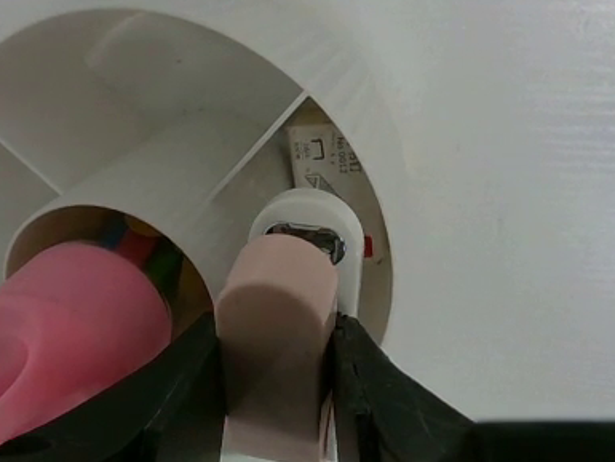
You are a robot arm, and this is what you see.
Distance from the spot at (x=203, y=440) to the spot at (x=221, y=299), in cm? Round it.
3 centimeters.
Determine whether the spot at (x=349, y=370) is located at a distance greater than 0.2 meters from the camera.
No.
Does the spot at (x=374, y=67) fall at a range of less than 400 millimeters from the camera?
Yes.
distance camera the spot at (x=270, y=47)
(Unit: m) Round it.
0.16 meters.
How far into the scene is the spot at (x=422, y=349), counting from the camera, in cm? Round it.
29 centimeters.
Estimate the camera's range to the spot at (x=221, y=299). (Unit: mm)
123 millimeters.
